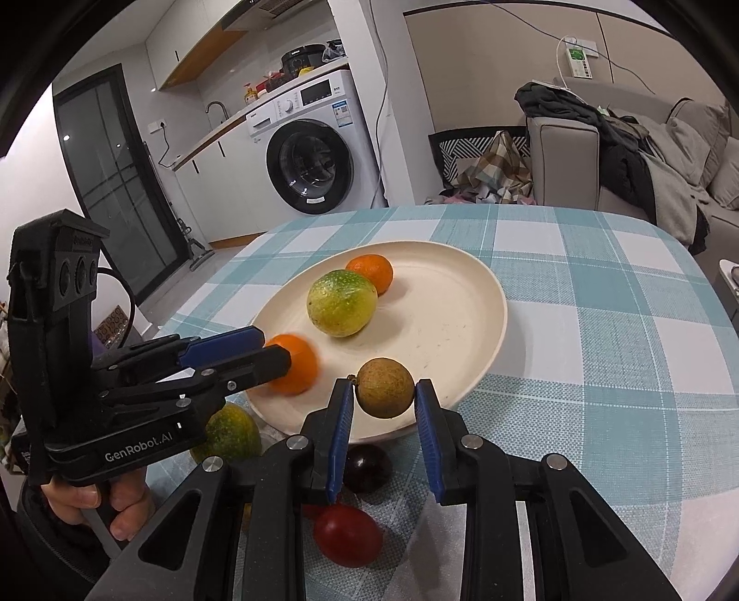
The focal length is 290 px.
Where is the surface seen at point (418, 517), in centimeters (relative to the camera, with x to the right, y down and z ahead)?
(1.7, 9.6, 11.3)

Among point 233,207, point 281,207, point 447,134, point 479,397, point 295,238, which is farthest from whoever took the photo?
point 233,207

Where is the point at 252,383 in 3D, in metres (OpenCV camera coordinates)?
(-0.068, 0.032, 0.133)

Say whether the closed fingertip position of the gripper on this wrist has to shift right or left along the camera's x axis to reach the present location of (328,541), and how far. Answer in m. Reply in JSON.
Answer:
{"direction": "left", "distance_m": 0.024}

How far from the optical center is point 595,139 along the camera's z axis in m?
0.481

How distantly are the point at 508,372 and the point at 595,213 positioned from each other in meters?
0.289

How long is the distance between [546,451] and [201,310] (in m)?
0.408

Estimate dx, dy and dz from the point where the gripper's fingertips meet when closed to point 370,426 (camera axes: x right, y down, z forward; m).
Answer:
(-0.008, 0.024, 0.023)

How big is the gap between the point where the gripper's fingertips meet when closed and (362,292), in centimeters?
8.2

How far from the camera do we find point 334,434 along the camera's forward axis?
0.083m

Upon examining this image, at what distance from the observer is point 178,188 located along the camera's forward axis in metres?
1.670

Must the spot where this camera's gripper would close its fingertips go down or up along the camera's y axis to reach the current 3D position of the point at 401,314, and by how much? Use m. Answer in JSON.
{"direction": "up", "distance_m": 0.041}

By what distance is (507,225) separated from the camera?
0.294 metres

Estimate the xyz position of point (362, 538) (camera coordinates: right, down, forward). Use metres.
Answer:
(-0.008, 0.090, 0.091)

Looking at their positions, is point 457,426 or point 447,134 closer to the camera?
point 457,426

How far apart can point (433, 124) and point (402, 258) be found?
56.69 inches

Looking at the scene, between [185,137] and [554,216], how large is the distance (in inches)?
102.71

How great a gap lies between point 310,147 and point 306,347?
1.428 meters

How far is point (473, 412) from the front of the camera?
149 millimetres

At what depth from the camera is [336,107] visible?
34.52 inches

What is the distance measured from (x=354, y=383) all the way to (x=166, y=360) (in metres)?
0.131

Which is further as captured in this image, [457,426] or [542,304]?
[542,304]

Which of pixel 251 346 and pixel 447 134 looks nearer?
pixel 251 346

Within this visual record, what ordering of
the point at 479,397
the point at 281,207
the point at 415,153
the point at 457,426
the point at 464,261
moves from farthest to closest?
the point at 281,207 → the point at 415,153 → the point at 464,261 → the point at 479,397 → the point at 457,426

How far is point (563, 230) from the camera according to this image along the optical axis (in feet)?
0.858

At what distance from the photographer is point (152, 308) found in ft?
5.414

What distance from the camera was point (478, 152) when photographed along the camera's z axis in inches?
48.45
